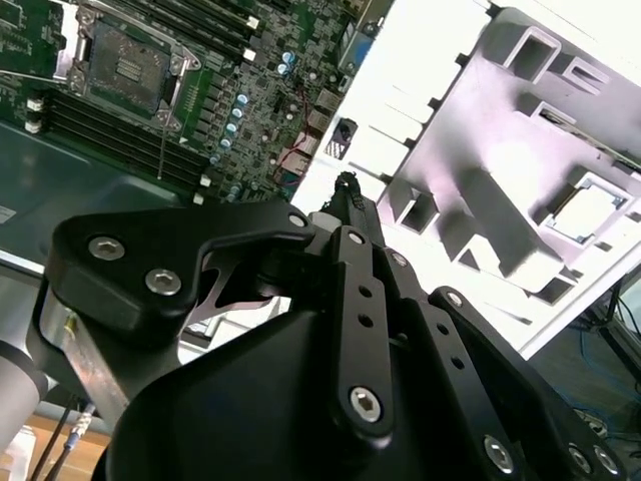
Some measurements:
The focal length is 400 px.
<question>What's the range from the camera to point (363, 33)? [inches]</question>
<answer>Roughly 7.9 inches.</answer>
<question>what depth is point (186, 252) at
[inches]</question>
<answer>Maybe 3.4 inches.</answer>
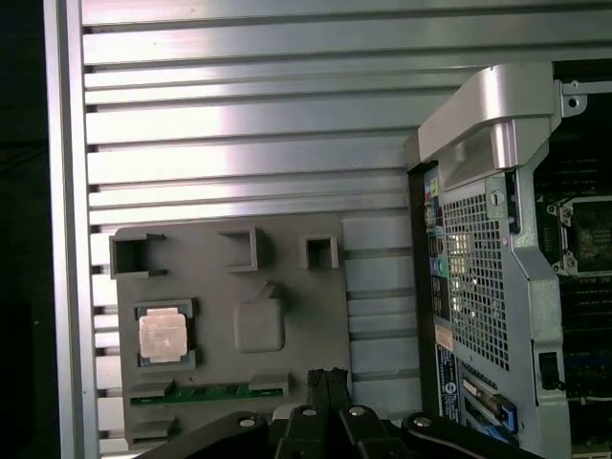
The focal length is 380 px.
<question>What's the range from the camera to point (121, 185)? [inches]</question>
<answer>Roughly 14.7 inches.</answer>
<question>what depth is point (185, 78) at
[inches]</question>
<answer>Maybe 14.7 inches.</answer>
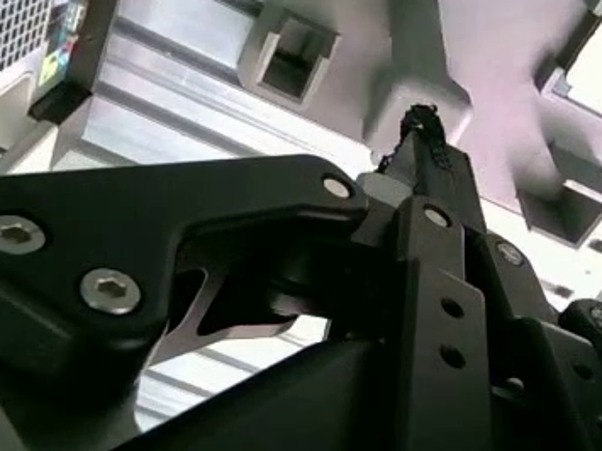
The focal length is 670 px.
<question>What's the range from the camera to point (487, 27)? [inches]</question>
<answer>Roughly 12.9 inches.</answer>
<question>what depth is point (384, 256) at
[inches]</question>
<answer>Maybe 4.5 inches.</answer>
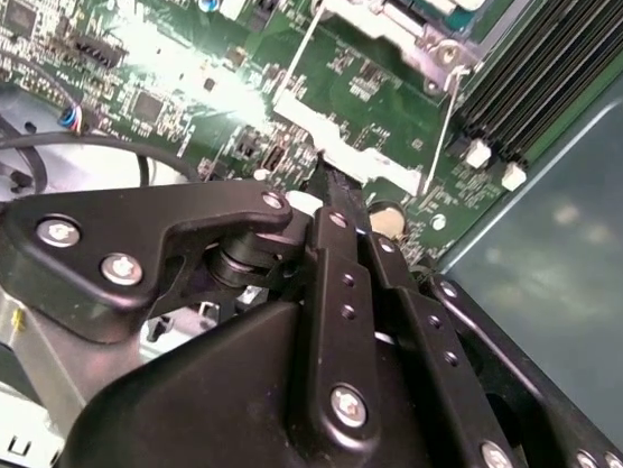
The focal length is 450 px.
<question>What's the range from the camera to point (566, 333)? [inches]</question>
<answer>Roughly 10.4 inches.</answer>
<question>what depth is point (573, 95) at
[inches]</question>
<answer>Maybe 7.4 inches.</answer>
